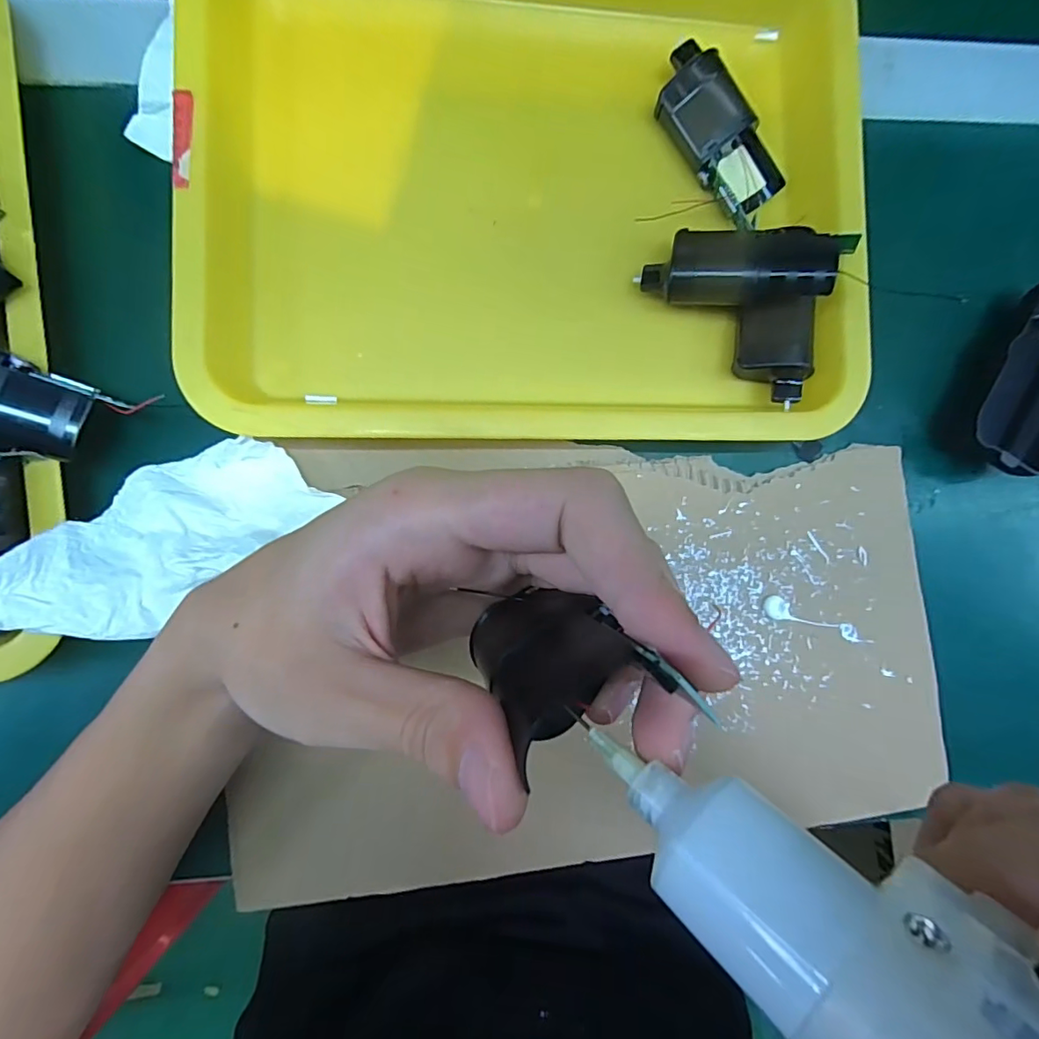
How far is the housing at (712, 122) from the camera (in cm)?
27.2
